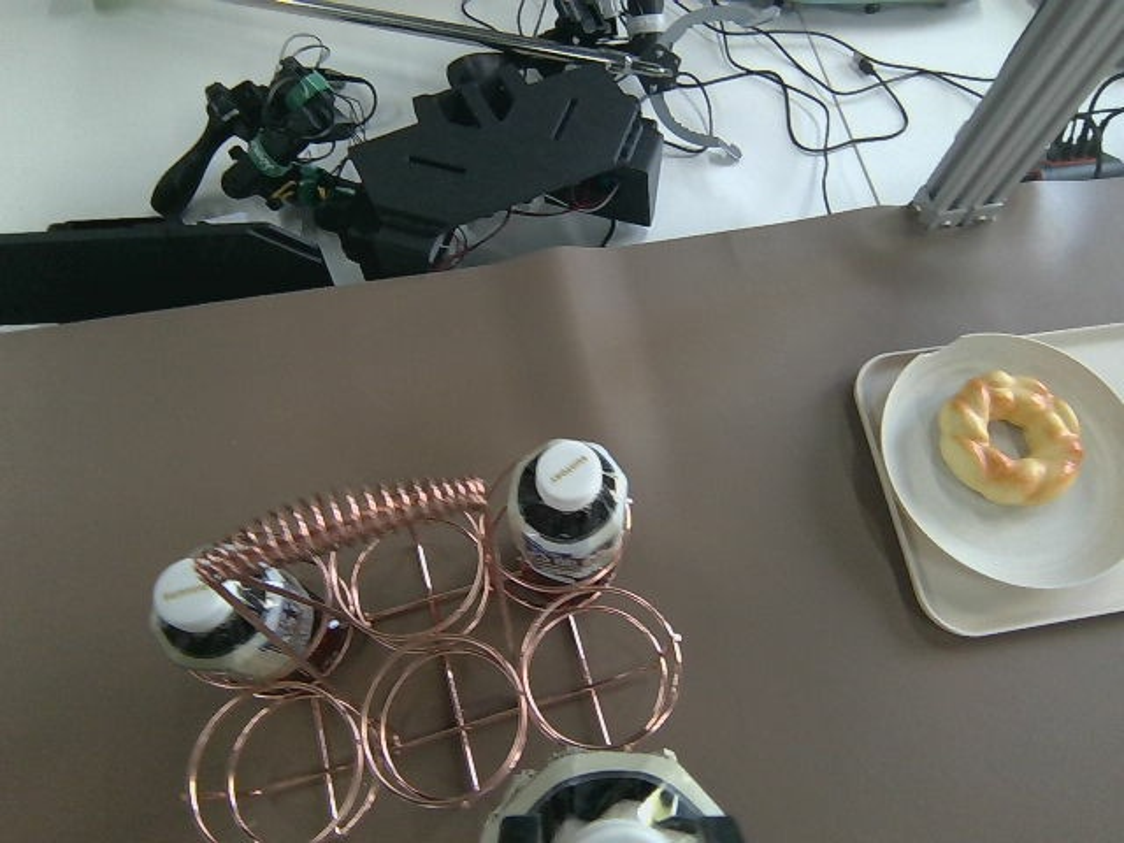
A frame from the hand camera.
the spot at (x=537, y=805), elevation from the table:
13.1 in
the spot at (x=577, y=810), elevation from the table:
13.3 in
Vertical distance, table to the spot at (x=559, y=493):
8.3 in
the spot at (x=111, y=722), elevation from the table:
0.0 in
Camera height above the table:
22.6 in
